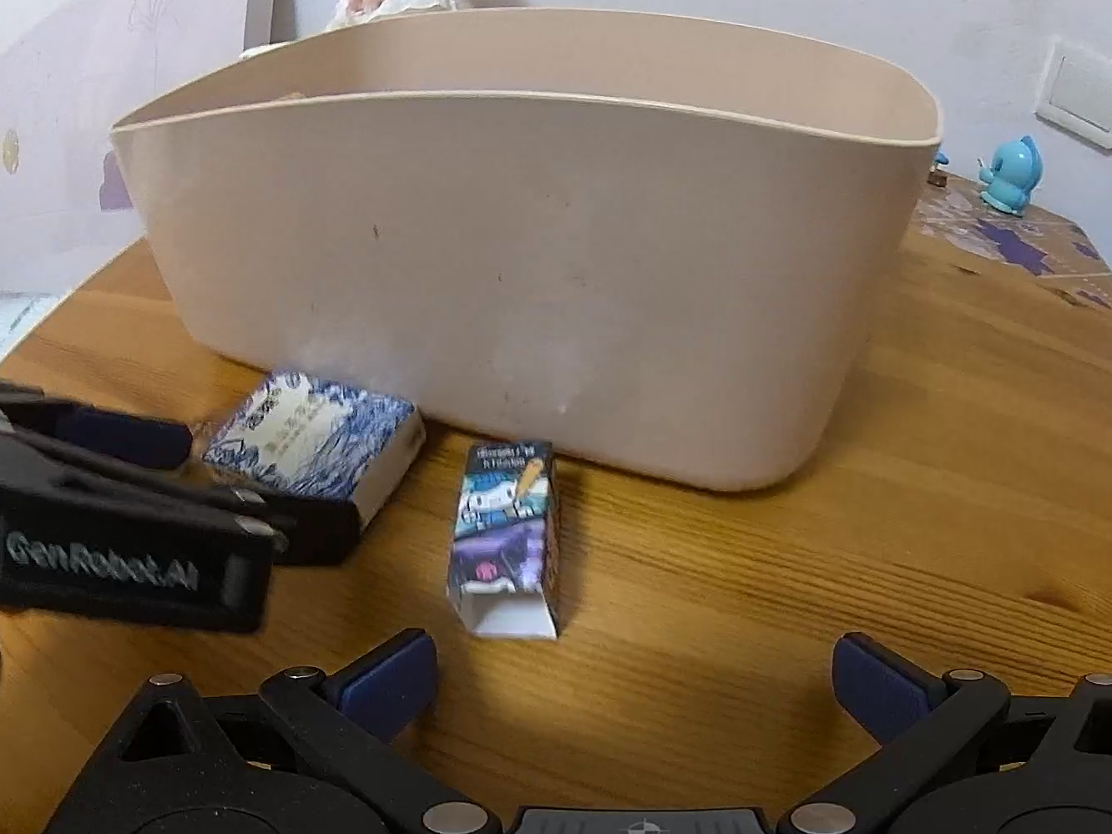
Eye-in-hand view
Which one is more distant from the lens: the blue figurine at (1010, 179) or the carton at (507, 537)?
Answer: the blue figurine
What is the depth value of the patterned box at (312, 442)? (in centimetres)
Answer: 16.9 centimetres
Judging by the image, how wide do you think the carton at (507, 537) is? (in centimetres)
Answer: 2.5 centimetres
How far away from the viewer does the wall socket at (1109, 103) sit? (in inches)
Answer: 14.3 inches
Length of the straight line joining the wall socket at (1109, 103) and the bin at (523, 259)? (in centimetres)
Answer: 58.7 centimetres
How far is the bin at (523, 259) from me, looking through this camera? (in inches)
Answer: 5.2 inches
